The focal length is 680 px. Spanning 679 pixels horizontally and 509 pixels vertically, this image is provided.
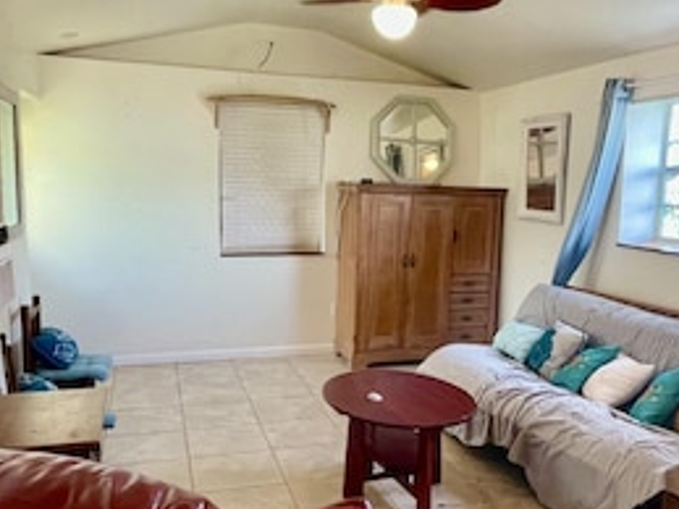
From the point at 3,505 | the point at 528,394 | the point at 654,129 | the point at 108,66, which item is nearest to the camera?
the point at 3,505

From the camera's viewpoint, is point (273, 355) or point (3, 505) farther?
point (273, 355)

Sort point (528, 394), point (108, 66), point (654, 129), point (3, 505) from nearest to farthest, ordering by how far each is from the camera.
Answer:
point (3, 505), point (528, 394), point (654, 129), point (108, 66)

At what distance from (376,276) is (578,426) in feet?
7.70

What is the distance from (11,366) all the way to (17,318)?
1.39 feet

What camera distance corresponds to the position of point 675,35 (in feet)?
11.4

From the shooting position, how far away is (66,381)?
3.99 meters

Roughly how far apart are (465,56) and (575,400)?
2.74 metres

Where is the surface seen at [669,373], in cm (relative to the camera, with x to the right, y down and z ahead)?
(151, 55, 295)

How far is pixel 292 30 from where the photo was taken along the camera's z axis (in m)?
5.18

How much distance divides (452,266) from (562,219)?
37.7 inches

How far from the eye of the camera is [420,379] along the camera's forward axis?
10.5 feet

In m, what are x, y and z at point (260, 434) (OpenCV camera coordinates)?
(-0.42, 1.02, 3.82)

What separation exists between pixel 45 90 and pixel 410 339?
3.12 m

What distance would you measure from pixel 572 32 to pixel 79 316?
387cm

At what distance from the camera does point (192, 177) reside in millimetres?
5150

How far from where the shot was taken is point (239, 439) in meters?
3.74

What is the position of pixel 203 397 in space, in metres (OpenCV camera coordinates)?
(-0.86, 0.93, 4.43)

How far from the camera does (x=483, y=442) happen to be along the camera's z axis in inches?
132

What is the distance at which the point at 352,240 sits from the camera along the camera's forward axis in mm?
5067

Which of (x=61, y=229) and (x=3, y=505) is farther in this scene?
(x=61, y=229)

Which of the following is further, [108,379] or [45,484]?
[108,379]

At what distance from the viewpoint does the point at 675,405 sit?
285cm
